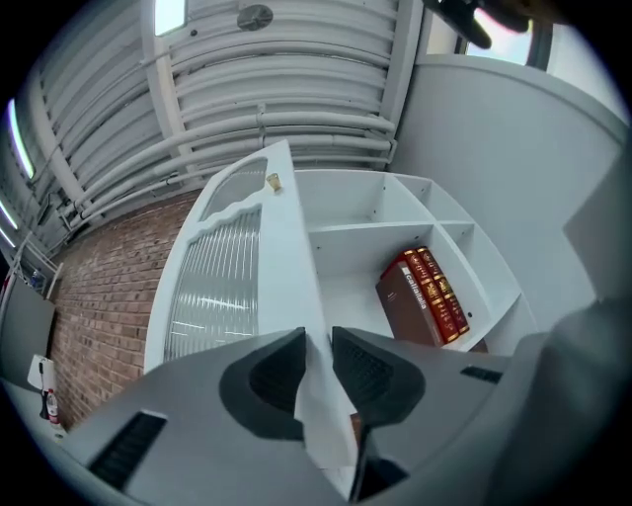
**Question:** Depth difference? the spot at pixel (402, 140) vs. the spot at pixel (433, 302).
**Answer:** 29.1 inches.

**Question:** I'd like to know the distance between the spot at pixel (430, 197) and the spot at pixel (355, 130).
**Answer:** 41.3 inches.

**Question:** Which one is deeper in the image, the spot at pixel (420, 204) or the spot at pixel (276, 224)?
**Answer:** The spot at pixel (420, 204).

**Question:** What's the range from the camera to the spot at pixel (195, 155)?
**Answer:** 30.3 inches.

**Question:** does the camera sit more than 110 inches from the spot at pixel (355, 130)
**Answer:** Nope.

